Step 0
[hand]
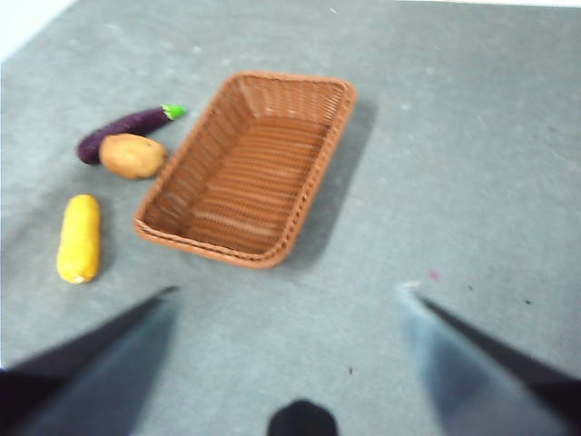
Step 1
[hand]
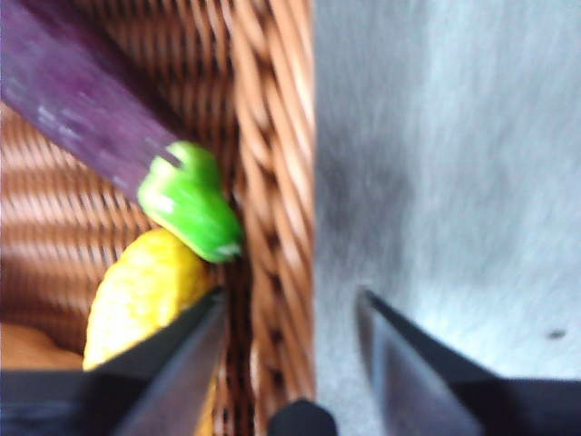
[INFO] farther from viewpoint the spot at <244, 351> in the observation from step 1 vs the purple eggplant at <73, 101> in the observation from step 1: the spot at <244, 351> in the observation from step 1
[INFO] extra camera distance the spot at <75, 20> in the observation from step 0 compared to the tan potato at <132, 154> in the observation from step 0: 348 mm
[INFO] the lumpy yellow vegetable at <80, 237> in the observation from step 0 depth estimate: 498 mm
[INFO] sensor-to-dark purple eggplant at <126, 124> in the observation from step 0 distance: 609 mm
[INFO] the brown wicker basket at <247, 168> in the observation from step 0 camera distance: 555 mm
